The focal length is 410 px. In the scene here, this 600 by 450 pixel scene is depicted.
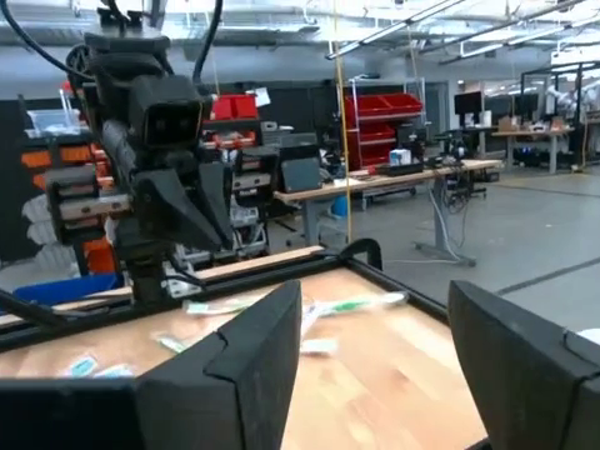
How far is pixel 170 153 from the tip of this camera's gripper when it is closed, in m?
0.273

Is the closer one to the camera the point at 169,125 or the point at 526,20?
the point at 169,125

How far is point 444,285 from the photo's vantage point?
2.625 metres

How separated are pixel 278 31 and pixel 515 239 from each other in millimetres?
3728

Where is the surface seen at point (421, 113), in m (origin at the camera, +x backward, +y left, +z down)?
(-5.291, -1.629, -1.493)

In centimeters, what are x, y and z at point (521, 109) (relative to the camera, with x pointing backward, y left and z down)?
(-563.4, -323.1, -168.7)

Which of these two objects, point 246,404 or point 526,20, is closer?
point 246,404

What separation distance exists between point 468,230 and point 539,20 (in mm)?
3792

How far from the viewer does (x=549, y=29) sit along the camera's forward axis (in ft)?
17.623

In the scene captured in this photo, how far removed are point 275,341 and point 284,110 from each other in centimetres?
532.0

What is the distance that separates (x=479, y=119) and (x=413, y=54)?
4.296 ft

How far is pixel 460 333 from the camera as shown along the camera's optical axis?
3.68 inches

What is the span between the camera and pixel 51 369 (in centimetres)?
55.1

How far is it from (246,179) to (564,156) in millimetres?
6666

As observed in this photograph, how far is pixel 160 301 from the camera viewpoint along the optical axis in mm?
689

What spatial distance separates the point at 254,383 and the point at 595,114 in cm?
678.8

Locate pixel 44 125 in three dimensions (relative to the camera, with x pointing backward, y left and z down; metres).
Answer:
(-2.406, 1.438, -0.562)

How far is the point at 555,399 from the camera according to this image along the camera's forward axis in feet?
0.194

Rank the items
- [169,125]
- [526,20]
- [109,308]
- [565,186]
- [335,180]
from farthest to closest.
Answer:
[526,20]
[565,186]
[335,180]
[109,308]
[169,125]

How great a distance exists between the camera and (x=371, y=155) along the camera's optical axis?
5.229 metres

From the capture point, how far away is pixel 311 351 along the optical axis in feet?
1.668

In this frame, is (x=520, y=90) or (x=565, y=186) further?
(x=520, y=90)

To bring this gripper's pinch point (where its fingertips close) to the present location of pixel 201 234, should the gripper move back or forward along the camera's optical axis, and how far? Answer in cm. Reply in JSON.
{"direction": "forward", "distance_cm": 19.0}

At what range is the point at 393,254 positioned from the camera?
3358 millimetres

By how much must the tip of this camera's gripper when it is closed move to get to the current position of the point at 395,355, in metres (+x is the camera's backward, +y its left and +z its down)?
(-0.370, -0.096, 0.138)

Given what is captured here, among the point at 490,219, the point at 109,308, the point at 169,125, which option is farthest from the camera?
the point at 490,219

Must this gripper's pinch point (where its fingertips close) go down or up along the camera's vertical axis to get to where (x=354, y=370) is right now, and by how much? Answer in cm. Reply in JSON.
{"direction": "down", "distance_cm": 14.8}
